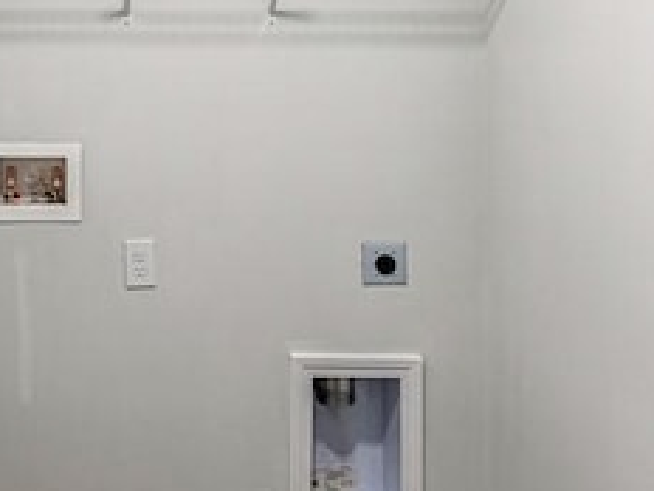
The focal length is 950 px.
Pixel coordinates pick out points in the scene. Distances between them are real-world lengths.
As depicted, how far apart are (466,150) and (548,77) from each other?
41 centimetres

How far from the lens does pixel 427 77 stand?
260 cm

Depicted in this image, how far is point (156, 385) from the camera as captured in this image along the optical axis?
8.28ft

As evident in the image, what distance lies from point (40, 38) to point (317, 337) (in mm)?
1078

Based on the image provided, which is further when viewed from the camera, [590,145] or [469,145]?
[469,145]

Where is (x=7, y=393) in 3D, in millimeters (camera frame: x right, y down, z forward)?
(-848, 400, 2435)

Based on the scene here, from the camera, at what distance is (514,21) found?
2450 millimetres

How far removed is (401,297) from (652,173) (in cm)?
89

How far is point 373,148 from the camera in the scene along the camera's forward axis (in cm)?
259

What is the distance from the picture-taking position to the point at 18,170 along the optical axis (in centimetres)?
238

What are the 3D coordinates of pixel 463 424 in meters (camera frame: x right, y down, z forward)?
(0.34, 0.48, 2.73)

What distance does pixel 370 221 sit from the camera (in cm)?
261

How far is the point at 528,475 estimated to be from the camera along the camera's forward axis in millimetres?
2483

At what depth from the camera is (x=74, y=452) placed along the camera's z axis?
249 cm

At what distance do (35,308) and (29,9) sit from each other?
2.58 feet

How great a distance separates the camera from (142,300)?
249 cm

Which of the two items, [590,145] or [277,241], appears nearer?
[590,145]

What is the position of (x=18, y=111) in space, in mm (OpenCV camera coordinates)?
(-797, -349, 2358)

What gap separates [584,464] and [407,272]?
2.21 ft

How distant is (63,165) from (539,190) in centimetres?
115

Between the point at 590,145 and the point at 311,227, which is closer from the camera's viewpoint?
the point at 590,145
